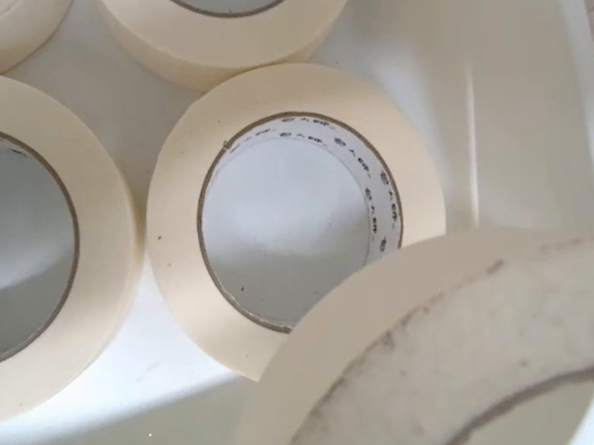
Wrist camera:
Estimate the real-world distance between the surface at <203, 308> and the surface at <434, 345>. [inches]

5.7 in

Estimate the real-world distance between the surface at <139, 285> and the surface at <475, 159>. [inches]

5.7 in

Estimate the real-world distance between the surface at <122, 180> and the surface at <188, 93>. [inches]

2.3 in

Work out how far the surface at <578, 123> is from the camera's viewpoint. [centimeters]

18.5 cm

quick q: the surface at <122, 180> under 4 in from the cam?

No

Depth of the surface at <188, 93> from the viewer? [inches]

9.8 in

